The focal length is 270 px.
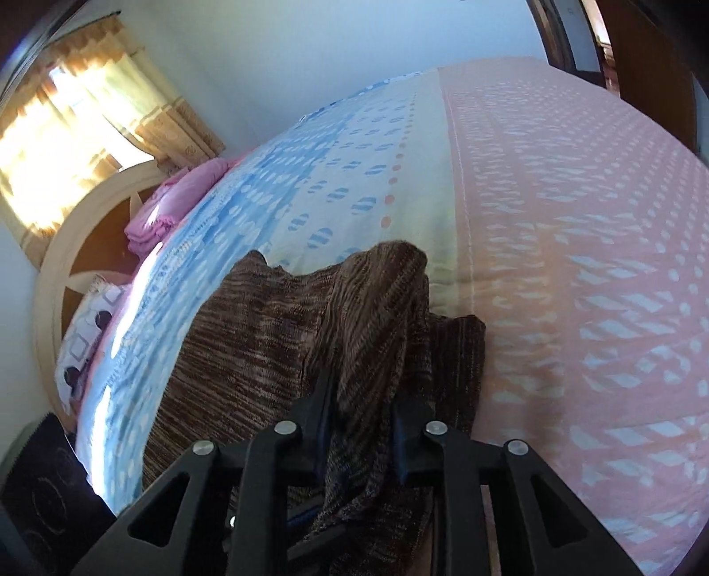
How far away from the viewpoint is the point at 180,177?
1.205 metres

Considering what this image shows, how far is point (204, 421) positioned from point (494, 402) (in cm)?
16.9

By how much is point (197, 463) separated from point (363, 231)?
222mm

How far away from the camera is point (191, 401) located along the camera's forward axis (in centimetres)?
15.2

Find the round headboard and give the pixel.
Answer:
(58,275)

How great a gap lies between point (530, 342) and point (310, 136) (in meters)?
0.765

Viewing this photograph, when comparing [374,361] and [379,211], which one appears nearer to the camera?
[374,361]

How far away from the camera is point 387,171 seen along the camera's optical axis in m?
0.291

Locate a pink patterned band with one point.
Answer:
(576,266)

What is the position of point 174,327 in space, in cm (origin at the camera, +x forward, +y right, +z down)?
(35.8, -28.9, 3.5)

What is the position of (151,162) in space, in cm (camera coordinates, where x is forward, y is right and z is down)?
(112.1, -124.5, -86.2)

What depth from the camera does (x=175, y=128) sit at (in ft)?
3.970

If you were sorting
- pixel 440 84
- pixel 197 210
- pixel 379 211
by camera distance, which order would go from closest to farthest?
pixel 379 211 < pixel 440 84 < pixel 197 210

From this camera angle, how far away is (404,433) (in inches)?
2.99

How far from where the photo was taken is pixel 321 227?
281 mm

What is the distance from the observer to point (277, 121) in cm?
184.0

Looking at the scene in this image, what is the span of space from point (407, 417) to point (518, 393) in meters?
0.064

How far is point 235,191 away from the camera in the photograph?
2.131 feet

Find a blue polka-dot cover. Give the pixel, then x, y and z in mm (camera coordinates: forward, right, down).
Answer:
(248, 231), at (389, -169, -115)

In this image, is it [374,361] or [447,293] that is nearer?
[374,361]
